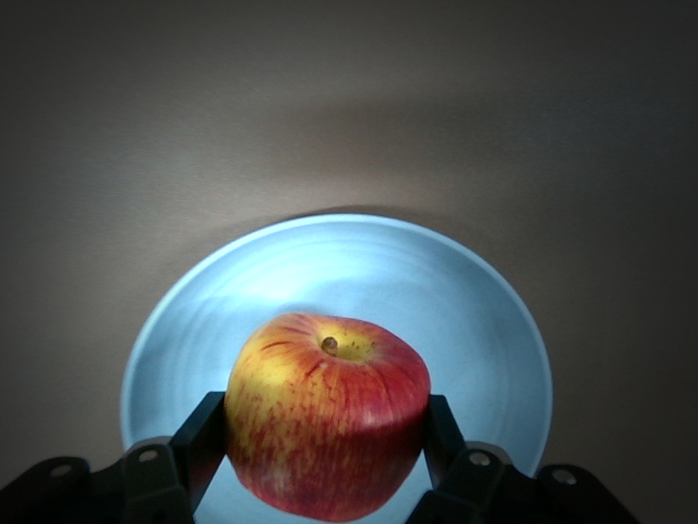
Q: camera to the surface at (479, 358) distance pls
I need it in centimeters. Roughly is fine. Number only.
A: 20
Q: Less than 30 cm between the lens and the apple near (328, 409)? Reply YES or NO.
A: YES
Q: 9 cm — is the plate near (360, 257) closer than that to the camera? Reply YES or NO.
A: NO
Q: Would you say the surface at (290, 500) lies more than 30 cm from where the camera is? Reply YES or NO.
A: NO
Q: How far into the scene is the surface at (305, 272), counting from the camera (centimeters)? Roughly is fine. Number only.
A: 19
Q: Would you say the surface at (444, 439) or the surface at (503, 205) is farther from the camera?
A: surface at (503, 205)
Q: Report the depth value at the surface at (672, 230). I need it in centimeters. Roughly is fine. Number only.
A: 21
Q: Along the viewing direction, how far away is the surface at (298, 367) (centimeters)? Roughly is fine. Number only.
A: 13
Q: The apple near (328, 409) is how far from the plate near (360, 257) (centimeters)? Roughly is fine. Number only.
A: 8
